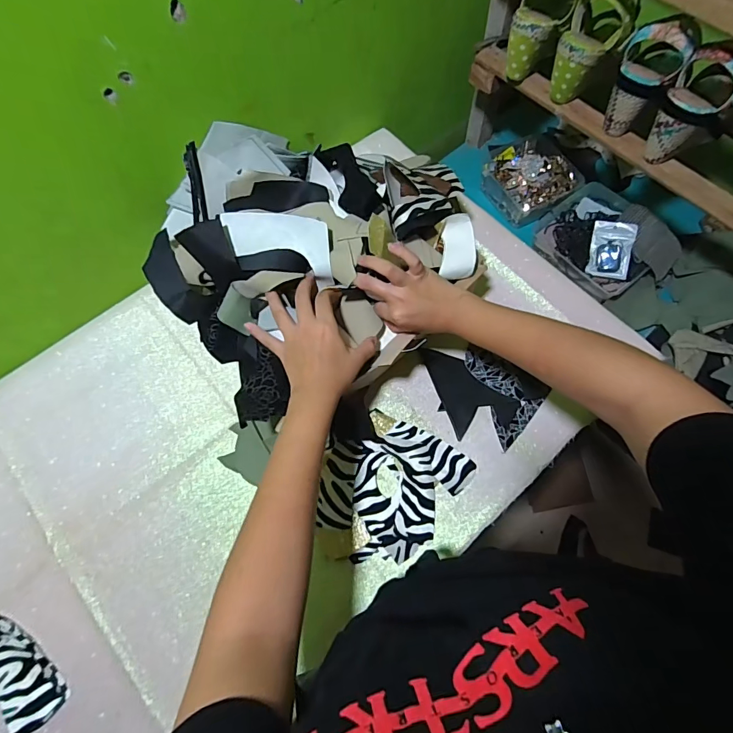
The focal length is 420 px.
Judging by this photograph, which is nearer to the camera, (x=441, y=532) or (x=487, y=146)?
(x=441, y=532)

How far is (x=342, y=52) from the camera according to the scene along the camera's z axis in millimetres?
589

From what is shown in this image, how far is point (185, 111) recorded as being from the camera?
529 mm

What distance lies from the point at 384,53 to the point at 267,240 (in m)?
0.407

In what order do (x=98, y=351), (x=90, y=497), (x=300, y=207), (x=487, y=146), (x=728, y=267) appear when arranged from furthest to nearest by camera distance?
(x=487, y=146) > (x=728, y=267) > (x=98, y=351) > (x=90, y=497) > (x=300, y=207)

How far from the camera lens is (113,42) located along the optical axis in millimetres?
419

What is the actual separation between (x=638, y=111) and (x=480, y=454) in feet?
1.695

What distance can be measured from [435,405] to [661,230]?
0.533 metres

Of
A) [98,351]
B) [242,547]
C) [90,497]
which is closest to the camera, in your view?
[242,547]

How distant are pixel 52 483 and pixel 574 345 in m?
0.659

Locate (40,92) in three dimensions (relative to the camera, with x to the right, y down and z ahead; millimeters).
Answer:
(-328, -279, 430)

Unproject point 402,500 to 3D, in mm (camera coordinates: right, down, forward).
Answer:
(47, 168, 547)

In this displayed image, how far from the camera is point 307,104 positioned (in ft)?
2.025

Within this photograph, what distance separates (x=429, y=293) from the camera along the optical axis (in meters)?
0.464

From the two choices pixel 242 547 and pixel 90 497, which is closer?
pixel 242 547

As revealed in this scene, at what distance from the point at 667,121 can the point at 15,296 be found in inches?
34.62

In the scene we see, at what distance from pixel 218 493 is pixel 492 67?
0.778m

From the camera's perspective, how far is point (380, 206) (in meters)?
0.508

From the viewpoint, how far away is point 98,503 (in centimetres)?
57.7

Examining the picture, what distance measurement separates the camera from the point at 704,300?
0.773 metres

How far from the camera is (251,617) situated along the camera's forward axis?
31.1 cm

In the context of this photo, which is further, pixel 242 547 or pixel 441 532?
pixel 441 532

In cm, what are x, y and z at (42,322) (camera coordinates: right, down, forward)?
(-45.9, -6.7, 62.8)
